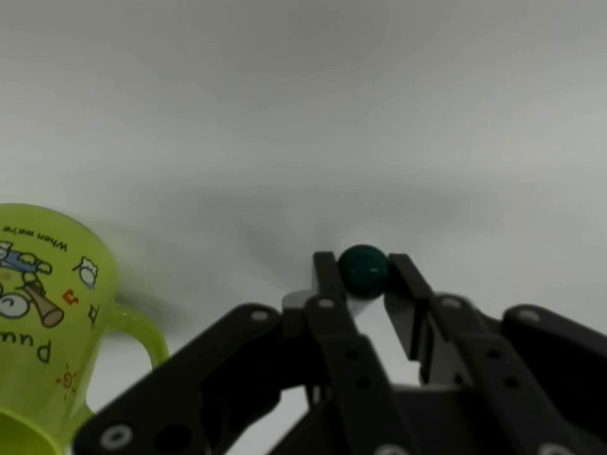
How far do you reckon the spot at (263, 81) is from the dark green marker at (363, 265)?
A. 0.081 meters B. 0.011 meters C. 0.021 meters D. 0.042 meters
A.
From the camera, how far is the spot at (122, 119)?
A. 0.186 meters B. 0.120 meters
A.
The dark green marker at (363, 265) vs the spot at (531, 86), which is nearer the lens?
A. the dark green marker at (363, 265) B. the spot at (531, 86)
A.
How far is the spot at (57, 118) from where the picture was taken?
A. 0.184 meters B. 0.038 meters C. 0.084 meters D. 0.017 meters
A.
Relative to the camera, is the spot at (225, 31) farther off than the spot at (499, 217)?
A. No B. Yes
A.
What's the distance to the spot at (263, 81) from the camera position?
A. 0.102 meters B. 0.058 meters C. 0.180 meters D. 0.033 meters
C.
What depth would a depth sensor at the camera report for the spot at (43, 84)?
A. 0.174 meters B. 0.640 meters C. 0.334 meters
A.
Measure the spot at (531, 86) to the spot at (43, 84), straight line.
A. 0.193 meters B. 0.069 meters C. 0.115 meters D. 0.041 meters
A.
